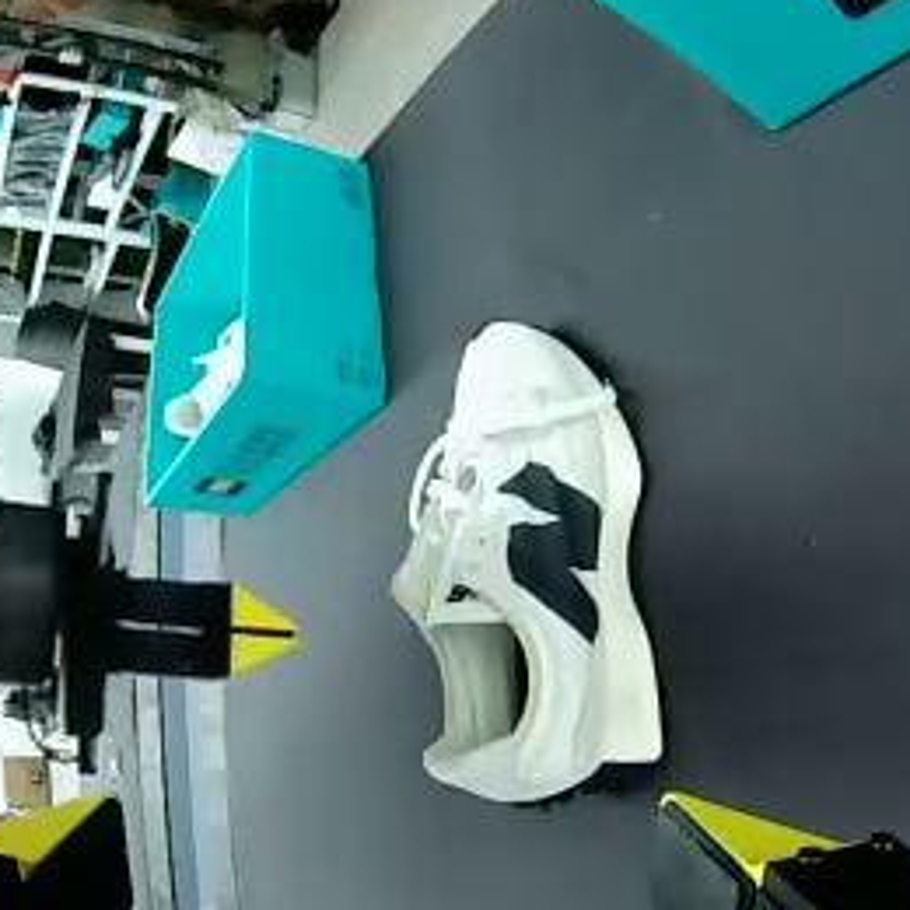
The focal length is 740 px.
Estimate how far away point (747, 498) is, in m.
0.34
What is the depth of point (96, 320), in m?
3.89
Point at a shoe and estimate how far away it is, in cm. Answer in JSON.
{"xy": [530, 593], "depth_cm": 36.4}
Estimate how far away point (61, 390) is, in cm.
418.7
